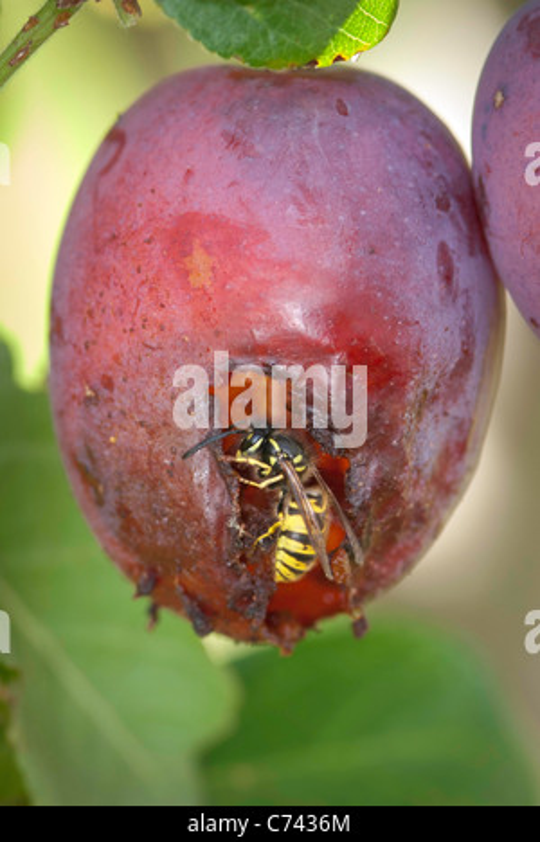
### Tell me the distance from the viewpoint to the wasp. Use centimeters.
14.2

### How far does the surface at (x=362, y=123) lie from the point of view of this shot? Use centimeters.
14.3

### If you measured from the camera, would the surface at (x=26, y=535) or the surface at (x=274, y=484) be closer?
surface at (x=274, y=484)

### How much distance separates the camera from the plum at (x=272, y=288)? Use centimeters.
13.7

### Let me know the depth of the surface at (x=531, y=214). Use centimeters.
14.0

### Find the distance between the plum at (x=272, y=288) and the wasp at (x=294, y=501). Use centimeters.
1.8

